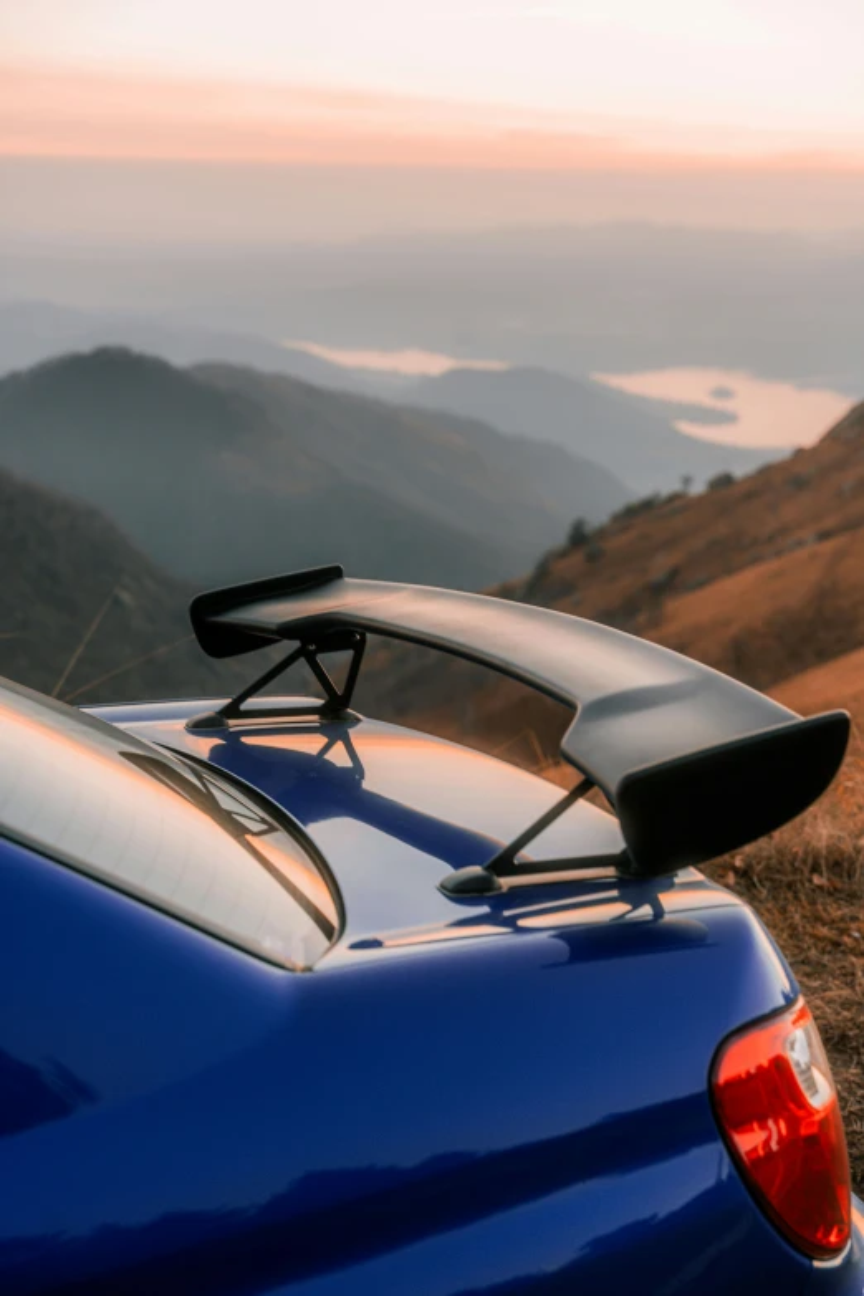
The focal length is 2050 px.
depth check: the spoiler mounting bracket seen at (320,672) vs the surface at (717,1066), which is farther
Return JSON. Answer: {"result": "spoiler mounting bracket seen at (320,672)"}
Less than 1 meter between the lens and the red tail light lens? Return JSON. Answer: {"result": false}
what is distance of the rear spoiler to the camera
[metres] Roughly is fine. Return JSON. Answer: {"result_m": 2.8}
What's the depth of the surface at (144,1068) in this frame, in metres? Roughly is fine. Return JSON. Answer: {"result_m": 2.3}
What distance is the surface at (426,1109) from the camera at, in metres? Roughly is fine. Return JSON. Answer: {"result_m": 2.4}
